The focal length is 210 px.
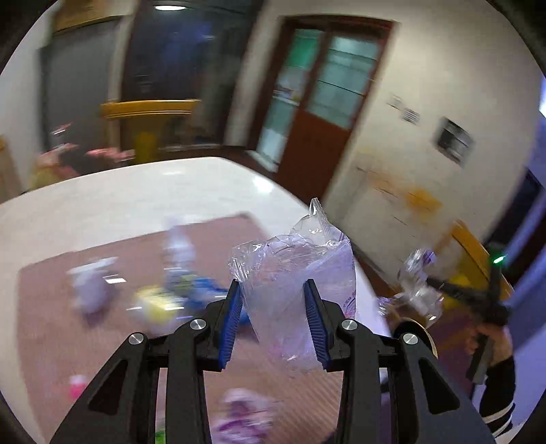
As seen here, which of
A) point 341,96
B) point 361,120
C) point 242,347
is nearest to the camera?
point 242,347

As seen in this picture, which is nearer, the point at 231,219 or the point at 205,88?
the point at 231,219

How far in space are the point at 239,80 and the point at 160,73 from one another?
39.22 inches

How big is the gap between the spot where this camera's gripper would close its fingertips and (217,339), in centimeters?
6.5

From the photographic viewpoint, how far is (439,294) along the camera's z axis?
0.820ft

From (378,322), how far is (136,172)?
0.750 m

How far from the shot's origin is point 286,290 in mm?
121

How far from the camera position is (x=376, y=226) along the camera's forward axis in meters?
1.601

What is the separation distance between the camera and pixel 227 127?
2537 millimetres

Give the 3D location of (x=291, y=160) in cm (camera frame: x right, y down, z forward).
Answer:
(21.6, -75.9, 219.4)

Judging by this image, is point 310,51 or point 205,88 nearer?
point 310,51

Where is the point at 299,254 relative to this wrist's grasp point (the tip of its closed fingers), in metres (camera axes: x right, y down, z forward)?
(0.018, -0.019, 0.003)

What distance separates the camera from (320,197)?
2.006 meters

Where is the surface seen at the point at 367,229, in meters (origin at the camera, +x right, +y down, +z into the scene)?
(0.821, -0.008, 1.682)

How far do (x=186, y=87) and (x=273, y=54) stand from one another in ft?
3.895

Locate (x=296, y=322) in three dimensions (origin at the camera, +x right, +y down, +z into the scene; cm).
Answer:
(1.5, 5.8, 12.3)

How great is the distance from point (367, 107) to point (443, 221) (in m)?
1.073

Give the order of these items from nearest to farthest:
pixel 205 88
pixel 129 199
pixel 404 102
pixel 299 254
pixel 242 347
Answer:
pixel 299 254
pixel 242 347
pixel 129 199
pixel 404 102
pixel 205 88

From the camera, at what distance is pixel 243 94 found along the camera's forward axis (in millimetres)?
2282

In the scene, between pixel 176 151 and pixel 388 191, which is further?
pixel 176 151

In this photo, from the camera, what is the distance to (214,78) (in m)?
2.138

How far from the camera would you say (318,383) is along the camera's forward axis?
252 mm

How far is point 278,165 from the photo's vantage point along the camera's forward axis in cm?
238.3

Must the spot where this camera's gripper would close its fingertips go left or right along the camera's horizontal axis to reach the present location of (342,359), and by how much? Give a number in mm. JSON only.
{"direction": "right", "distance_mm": 25}

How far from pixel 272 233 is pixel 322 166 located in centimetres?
161.0

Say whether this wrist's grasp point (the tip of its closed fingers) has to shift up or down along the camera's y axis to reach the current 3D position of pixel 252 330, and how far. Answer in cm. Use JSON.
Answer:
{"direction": "down", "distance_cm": 12.1}

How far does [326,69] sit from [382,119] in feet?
3.231
